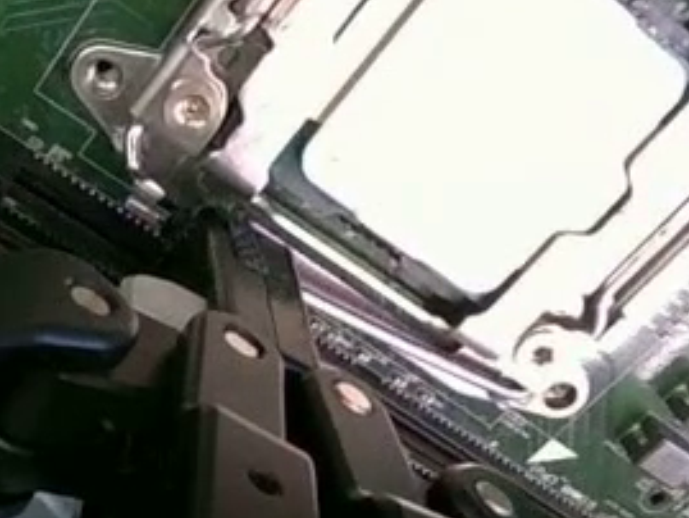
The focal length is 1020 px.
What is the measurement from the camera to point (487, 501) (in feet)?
0.40

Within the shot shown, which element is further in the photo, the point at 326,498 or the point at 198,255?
the point at 198,255

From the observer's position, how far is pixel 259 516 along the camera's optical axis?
0.289 feet

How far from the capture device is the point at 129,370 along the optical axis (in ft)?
0.37

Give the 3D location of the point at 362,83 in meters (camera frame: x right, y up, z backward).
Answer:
(0.002, 0.024, -0.146)

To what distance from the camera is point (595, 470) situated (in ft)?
0.63

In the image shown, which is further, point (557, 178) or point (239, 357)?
point (557, 178)

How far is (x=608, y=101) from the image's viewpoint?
15.4 cm

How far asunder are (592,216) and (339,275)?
0.04m

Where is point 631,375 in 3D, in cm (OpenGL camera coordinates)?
(4.8, -2.0, -18.5)

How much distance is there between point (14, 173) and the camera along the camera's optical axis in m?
0.15

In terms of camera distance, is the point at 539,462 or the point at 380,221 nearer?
the point at 380,221

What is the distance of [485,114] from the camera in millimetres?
151

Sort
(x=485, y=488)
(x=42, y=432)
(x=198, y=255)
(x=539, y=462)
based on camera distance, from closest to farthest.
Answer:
1. (x=42, y=432)
2. (x=485, y=488)
3. (x=198, y=255)
4. (x=539, y=462)

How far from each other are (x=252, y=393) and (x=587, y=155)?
0.07 meters

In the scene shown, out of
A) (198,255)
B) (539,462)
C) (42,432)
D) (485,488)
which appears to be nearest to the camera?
(42,432)

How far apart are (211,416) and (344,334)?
0.07 metres

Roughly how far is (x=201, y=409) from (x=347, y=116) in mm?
61

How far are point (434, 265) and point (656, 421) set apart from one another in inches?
2.20

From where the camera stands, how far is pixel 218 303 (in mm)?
133

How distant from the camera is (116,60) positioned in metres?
0.15

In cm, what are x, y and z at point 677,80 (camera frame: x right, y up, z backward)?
(4.5, 2.4, -15.4)
